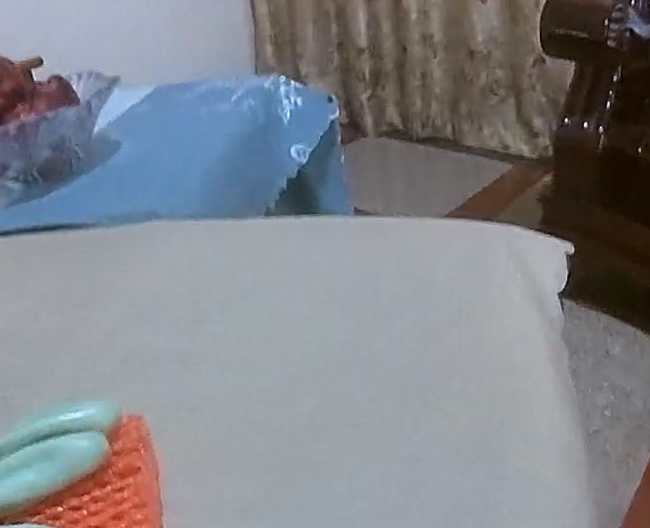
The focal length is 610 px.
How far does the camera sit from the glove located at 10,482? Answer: 19.6 cm
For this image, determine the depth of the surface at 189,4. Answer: 215.9 cm
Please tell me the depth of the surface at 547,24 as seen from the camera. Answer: 105.1 cm
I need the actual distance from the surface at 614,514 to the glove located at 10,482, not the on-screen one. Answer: 83.3 cm
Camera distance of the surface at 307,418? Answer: 26.6 cm
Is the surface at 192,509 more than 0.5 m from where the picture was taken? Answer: No
